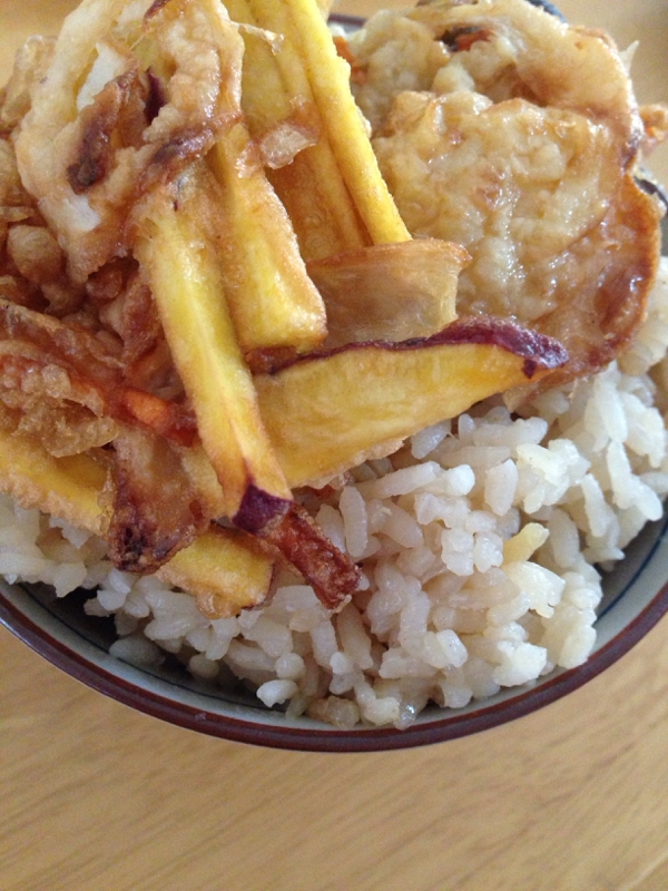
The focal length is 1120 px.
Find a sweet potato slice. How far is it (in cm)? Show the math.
Position in the image: (210, 359)
Opposite edges: (157, 205), (275, 510)
Size in pixels = sqrt((275 - 157)^2 + (510 - 205)^2) = 327 px
Actual size: about 5.3 cm
Distance from the camera = focal length * actual size / size in pixels = 1120 * 5.3 / 327 = 18.2 cm
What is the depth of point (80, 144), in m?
0.196
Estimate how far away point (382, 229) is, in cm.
20.5
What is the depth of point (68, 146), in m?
0.198
